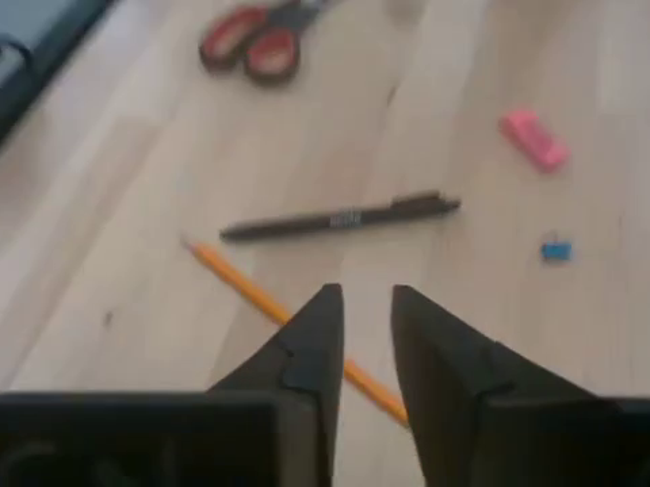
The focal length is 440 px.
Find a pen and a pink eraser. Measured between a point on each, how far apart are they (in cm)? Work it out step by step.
Pen: pixel (423, 204), depth ≈ 26.5 cm
Pink eraser: pixel (522, 127), depth ≈ 29.8 cm
Difference in the image plane ≈ 9.4 cm
Depth difference = 29.8 − 26.5 = 3.3 cm
Straight-line distance = √(difference in the image plane² + depth difference²) = √(9.4² + 3.3²) = 10.0 cm
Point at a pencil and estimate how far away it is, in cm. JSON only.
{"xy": [386, 399], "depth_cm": 22.0}
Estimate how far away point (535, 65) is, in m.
0.332
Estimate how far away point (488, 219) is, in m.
0.271
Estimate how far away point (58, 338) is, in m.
0.227
